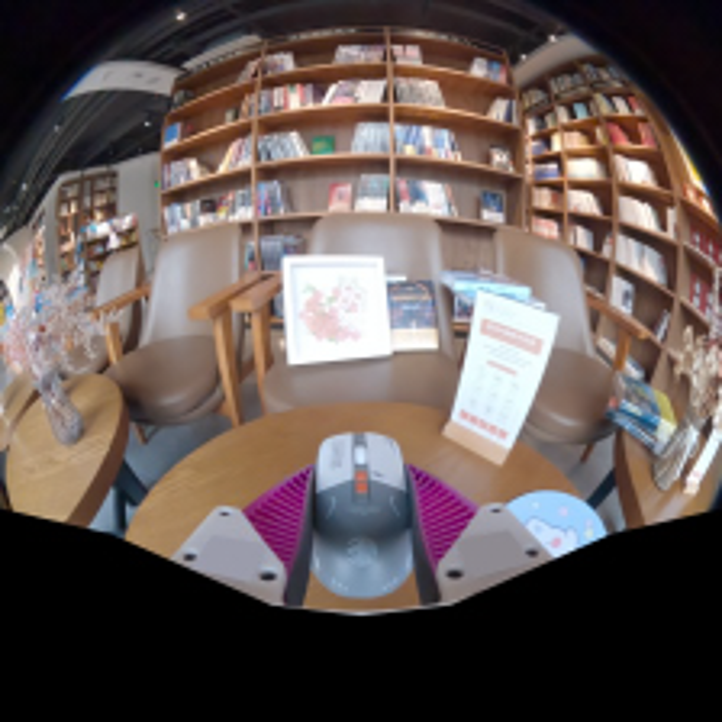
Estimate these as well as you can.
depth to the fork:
No fork in view.
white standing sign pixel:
(501,372)
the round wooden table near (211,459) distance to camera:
33.8 centimeters.
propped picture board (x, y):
(336,307)
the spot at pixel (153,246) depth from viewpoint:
362.0 centimeters.
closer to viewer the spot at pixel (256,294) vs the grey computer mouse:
The grey computer mouse.
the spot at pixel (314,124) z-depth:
139.8 centimeters.
